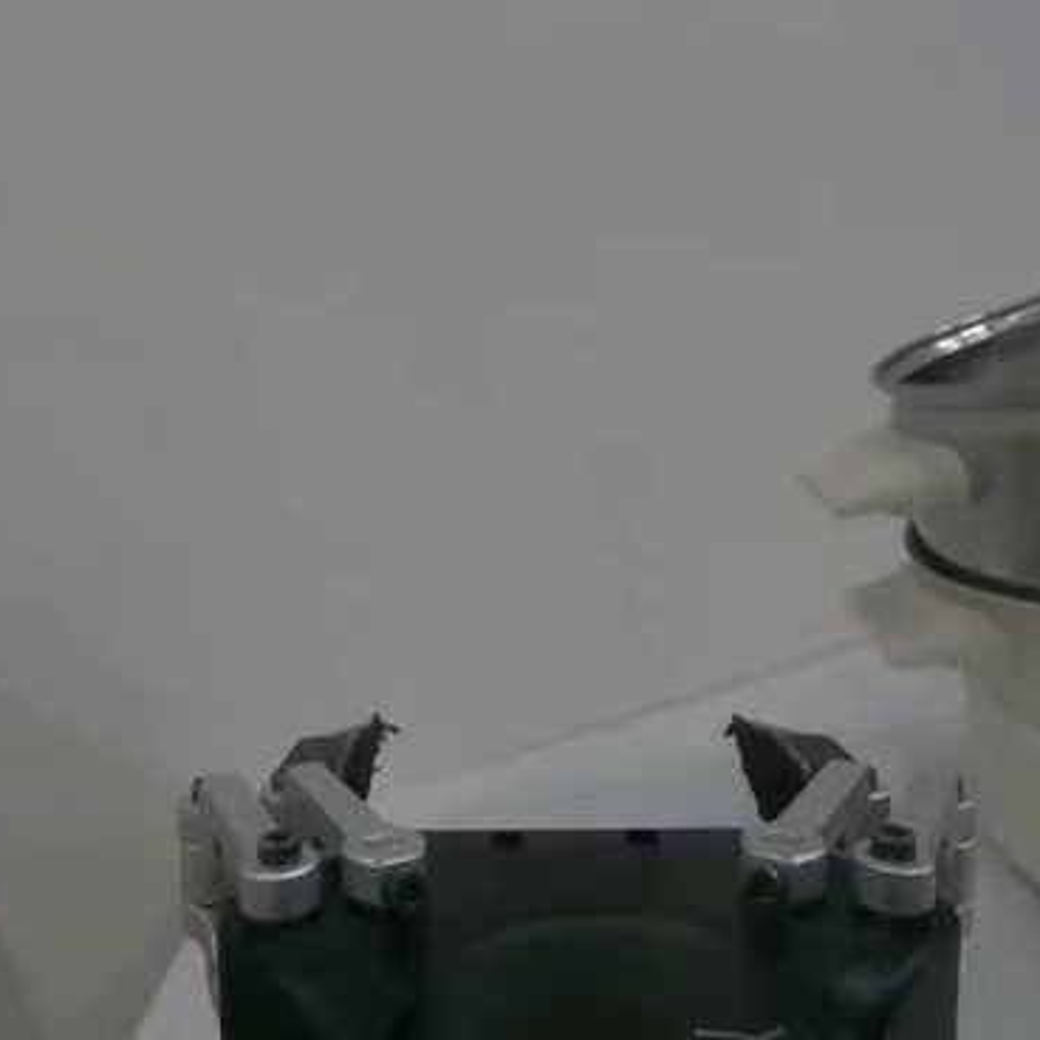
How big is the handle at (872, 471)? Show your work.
Real size ~ 6.4 cm
Opposite edges: (804, 471), (967, 471)
Size in pixels = 967 - 804 = 163 px
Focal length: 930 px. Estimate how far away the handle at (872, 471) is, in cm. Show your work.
Depth = focal length * real size / size in pixels = 930 * 6.4 / 163 = 36.5 cm
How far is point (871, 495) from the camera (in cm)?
34.1
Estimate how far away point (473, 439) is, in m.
0.650
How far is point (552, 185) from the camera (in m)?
0.617
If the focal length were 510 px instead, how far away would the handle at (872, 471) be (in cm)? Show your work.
Depth = focal length * real size / size in pixels = 510 * 6.4 / 163 = 20.0 cm
